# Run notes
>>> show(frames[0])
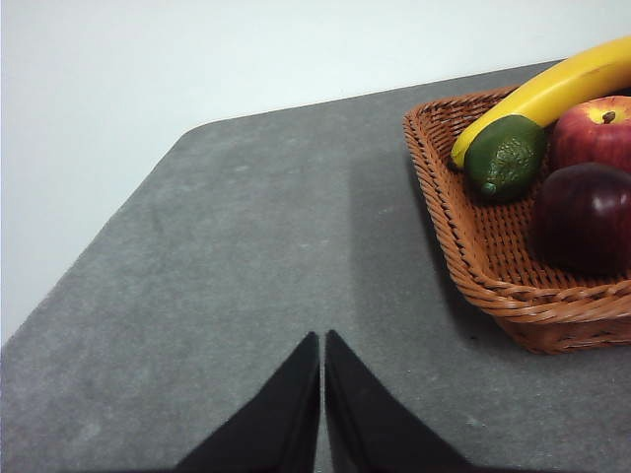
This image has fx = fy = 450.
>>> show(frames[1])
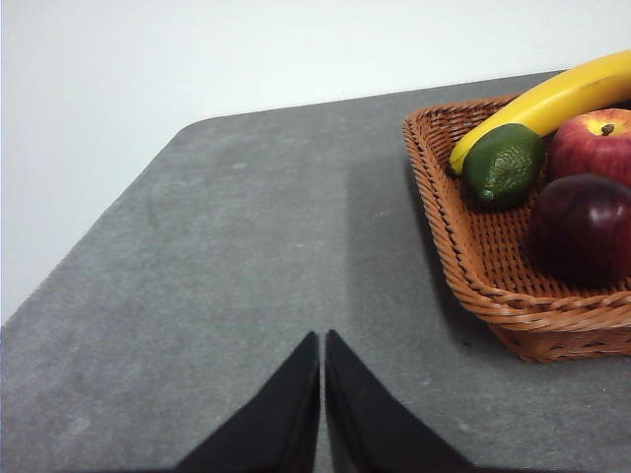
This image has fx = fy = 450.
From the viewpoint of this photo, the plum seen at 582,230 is 248 millimeters away.
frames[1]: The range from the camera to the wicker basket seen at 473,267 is 237 millimeters.
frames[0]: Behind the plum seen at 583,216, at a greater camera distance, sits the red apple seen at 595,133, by 46 millimeters.
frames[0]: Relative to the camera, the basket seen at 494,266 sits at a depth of 298 millimeters.
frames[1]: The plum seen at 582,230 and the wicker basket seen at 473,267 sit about 67 millimeters from each other.
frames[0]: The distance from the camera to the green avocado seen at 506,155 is 327 millimeters.
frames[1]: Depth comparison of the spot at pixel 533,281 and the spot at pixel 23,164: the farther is the spot at pixel 23,164.
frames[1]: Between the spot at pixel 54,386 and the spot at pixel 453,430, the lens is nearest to the spot at pixel 453,430.
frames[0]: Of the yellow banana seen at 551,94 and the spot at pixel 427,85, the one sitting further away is the spot at pixel 427,85.
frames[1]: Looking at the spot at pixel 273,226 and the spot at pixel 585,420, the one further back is the spot at pixel 273,226.
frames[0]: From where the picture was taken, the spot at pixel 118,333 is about 330 millimeters away.
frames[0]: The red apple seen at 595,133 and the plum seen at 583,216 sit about 80 millimeters from each other.
